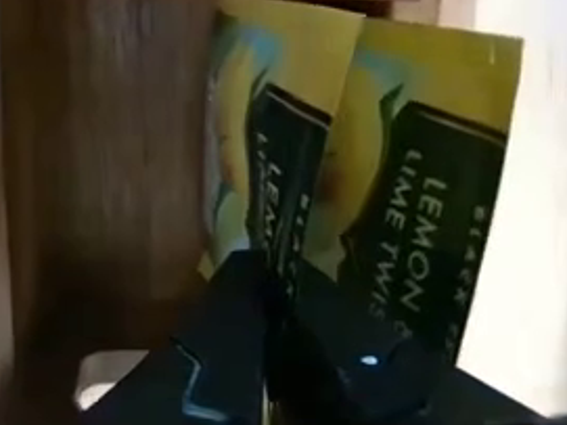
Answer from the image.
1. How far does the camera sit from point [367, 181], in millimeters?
Point [367, 181] lies at roughly 101 millimeters from the camera.
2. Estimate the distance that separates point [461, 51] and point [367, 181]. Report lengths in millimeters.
Straight-line distance, point [461, 51] to point [367, 181]: 22 millimeters.
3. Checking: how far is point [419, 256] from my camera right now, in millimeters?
Measured from the camera, point [419, 256] is 97 millimeters away.
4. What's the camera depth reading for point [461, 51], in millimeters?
From the viewpoint of this photo, point [461, 51] is 90 millimeters away.
